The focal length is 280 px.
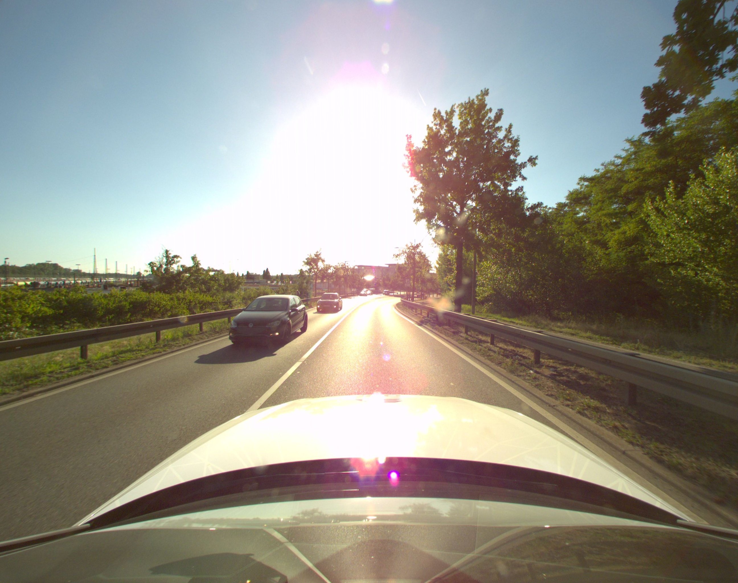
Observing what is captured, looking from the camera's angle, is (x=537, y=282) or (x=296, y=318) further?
(x=537, y=282)

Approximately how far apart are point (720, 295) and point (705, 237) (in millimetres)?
2189

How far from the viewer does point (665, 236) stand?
34.7 ft

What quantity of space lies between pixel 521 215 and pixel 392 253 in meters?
13.7

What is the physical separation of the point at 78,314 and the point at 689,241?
21072 millimetres

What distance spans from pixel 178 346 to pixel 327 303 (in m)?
14.5

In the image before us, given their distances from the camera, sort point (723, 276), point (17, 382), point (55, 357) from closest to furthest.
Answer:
point (17, 382) < point (55, 357) < point (723, 276)

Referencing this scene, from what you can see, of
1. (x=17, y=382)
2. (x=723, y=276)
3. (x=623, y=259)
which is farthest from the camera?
(x=623, y=259)

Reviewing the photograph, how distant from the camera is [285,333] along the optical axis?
8.67m

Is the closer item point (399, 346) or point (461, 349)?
point (461, 349)

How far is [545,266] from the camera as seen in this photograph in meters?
15.2

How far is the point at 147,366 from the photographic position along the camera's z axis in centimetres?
585

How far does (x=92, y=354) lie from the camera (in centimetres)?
612

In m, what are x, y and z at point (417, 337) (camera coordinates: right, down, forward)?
(1.40, 1.54, 8.97)

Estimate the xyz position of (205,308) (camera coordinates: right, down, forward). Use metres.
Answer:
(-10.38, 1.12, 17.03)

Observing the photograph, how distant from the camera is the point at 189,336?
861 centimetres

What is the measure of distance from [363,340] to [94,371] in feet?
19.9

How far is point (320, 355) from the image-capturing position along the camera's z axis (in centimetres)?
673

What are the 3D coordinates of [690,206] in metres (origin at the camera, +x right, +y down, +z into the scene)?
(10.99, -2.86, 9.59)

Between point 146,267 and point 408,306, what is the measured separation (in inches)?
734

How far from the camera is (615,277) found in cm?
1473

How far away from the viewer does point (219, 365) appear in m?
5.95

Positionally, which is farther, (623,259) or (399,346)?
(623,259)
